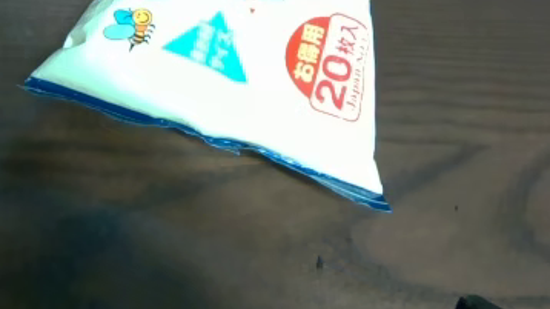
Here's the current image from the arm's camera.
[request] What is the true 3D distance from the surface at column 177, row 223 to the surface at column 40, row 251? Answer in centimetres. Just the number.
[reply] 4.8
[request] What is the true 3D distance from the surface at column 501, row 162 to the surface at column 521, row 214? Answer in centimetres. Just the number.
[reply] 2.7
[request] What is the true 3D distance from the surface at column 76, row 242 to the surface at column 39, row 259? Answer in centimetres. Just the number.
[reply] 1.3
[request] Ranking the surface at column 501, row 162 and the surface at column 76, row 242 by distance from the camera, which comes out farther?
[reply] surface at column 501, row 162
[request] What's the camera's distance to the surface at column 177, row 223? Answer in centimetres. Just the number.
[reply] 18.0
